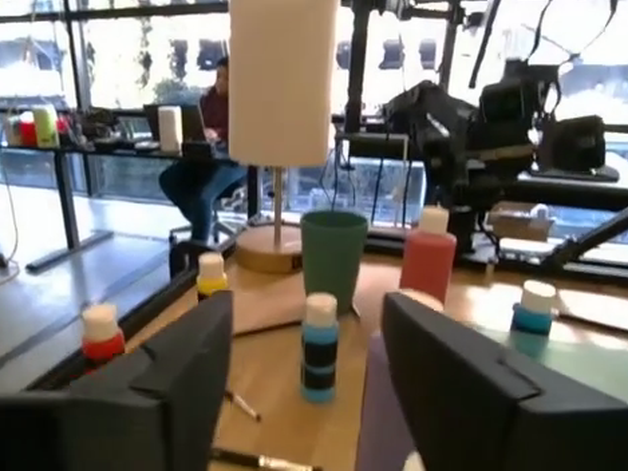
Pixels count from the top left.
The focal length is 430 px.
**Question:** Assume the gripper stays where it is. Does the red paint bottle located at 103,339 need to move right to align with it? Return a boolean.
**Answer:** true

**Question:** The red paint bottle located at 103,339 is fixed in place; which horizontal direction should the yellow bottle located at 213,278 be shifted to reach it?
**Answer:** left

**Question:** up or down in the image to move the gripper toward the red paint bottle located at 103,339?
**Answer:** down

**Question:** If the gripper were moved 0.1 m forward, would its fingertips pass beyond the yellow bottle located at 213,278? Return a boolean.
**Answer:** false

